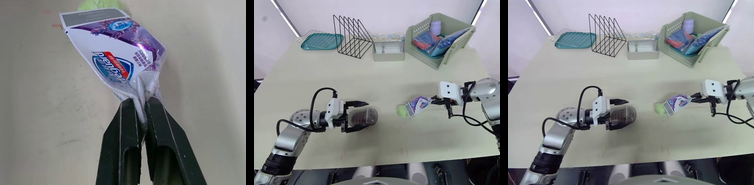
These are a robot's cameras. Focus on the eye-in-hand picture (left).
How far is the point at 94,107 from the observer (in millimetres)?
148

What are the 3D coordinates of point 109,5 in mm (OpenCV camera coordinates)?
(-15, -99, 170)

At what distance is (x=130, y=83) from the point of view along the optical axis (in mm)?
99

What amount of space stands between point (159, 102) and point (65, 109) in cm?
9.7

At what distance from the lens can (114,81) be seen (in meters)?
0.10

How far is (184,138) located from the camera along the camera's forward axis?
6.3 centimetres

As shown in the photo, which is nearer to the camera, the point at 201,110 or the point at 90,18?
the point at 90,18

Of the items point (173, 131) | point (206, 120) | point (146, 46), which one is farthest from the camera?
point (206, 120)

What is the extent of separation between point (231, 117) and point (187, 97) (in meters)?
0.06

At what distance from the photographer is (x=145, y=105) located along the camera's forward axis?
0.272ft

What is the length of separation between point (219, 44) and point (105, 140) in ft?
0.69

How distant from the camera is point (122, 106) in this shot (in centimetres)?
8.0

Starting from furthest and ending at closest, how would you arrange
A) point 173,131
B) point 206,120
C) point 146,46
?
point 206,120 > point 146,46 > point 173,131

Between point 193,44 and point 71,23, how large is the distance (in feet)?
0.49

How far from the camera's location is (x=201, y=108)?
17.0cm

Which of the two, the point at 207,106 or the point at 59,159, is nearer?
the point at 59,159

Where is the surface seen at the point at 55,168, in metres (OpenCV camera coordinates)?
(-0.059, 0.066, 0.128)

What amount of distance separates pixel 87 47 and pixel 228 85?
177 millimetres

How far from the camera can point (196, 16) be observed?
204 millimetres

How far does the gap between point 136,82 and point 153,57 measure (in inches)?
1.20

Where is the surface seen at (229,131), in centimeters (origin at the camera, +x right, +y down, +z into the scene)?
(12.2, 4.6, 16.9)

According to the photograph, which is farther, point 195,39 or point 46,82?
point 195,39

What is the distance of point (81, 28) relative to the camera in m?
0.12
